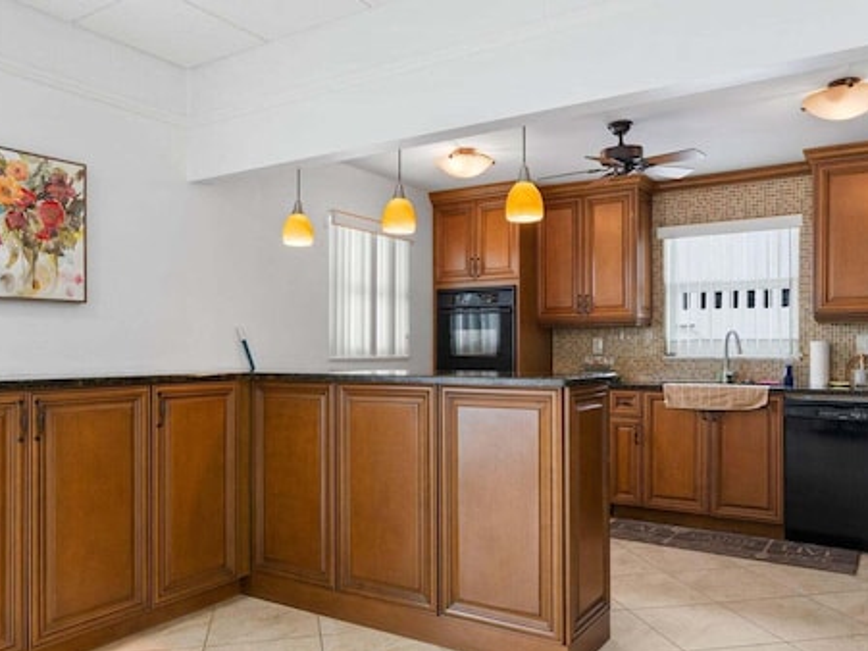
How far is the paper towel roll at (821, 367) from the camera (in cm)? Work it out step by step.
Edges: (819, 339), (819, 389)
Real span ≈ 33.5 cm
Apparent span = 389 - 339 = 50 px
Focal length ≈ 730 px
Distance from the camera = focal length · real span / apparent span = 730 · 33.5 / 50 = 489.1 cm
